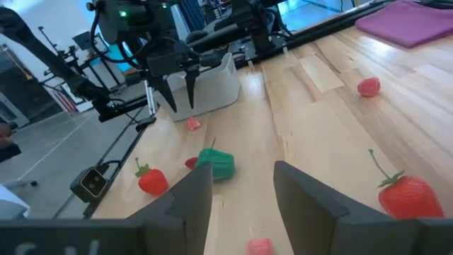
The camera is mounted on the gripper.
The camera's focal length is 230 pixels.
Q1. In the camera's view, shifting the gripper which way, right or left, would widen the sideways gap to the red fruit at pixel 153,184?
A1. right

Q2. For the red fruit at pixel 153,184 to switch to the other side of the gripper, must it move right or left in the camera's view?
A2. right

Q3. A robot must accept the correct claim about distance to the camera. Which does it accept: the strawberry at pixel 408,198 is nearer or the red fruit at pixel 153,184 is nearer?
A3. the strawberry is nearer

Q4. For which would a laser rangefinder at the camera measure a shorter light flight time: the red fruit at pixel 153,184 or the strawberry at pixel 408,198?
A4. the strawberry

